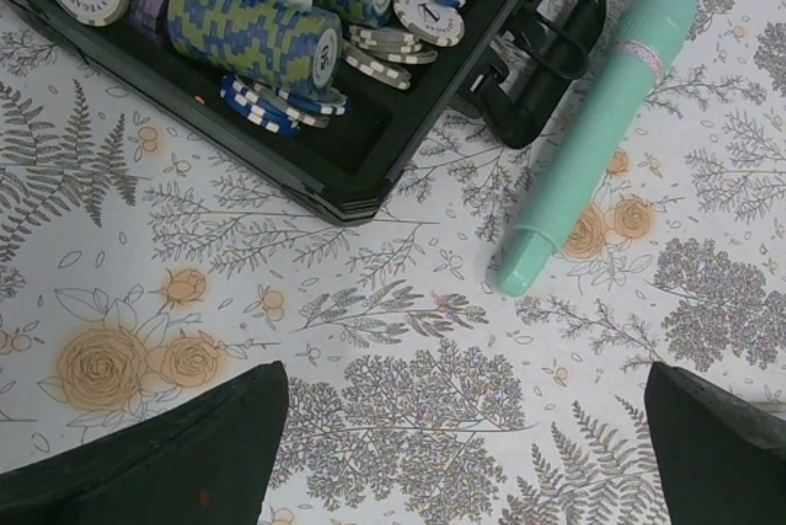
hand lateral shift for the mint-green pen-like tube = 112 mm right
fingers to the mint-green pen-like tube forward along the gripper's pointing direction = 303 mm
